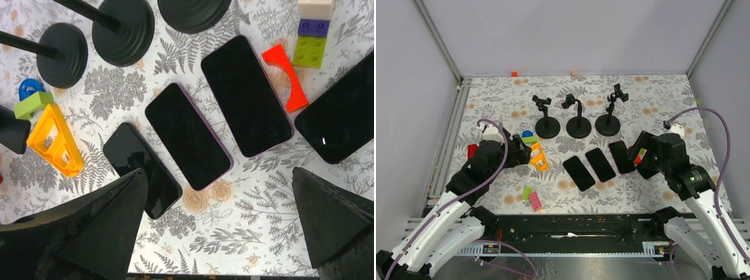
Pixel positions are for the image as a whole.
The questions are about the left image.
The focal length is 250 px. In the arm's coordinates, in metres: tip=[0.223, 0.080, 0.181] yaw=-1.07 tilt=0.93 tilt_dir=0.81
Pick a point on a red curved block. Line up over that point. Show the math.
Red curved block: pixel (292, 77)
Spot straight below the gripper: (275, 155)
Gap right in the image ≈ 0.023 m
Gap up in the image ≈ 0.089 m
Image right, in the arm's axes = (cos(yaw), sin(yaw)) = (cos(-1.07), sin(-1.07)) = (0.480, -0.877)
Image up, in the arm's axes = (-sin(yaw), cos(yaw)) = (0.877, 0.480)
Move = gap right · image right + gap up · image up = 0.023 · (0.480, -0.877) + 0.089 · (0.877, 0.480) = (0.089, 0.023) m
New position = tip + move = (0.223, 0.080) + (0.089, 0.023) = (0.312, 0.103) m
Distance to move = √(0.089² + 0.023²) = 0.092 m
Lined up already (within 0.02 m)? 0.092 ≥ 0.02, so no
